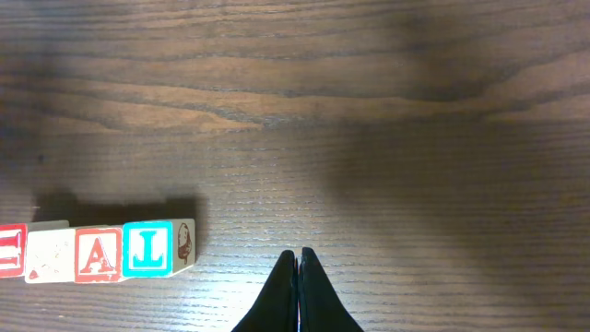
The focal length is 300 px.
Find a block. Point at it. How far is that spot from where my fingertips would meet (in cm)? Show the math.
Where the fingertips would meet: at (291, 274), depth ≈ 9.5 cm
Block: at (159, 247), depth ≈ 16.3 cm
Forward = object depth − fingertip depth = 16.3 − 9.5 = 6.8 cm
Right of the fingertips ≈ -7.3 cm
Down from the fingertips ≈ 1.1 cm
Straight-line distance = √(forward² + right² + down²) = √(6.8² + (-7.3)² + 1.1²) = 10.0 cm
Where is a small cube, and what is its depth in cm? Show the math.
Pixel: (50, 243)
Edges: (50, 231), (50, 282)
Span in pixels = 282 − 231 = 51 px
True span ≈ 2.9 cm
Depth = focal length × true span / span in pixels = 300 × 2.9 / 51 = 17.1 cm
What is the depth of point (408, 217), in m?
0.18
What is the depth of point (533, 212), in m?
0.17
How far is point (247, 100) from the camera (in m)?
0.20
